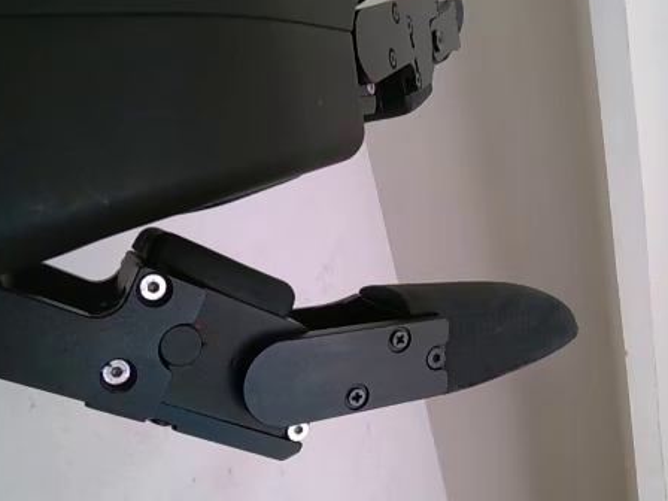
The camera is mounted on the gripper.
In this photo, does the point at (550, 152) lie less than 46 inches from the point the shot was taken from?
Yes.
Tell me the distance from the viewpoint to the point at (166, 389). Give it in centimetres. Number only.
7.8
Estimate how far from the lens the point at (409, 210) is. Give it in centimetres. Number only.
57.8
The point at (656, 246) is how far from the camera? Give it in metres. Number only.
0.510
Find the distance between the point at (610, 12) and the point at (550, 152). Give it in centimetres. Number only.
11.7
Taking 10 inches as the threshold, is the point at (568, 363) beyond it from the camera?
Yes.
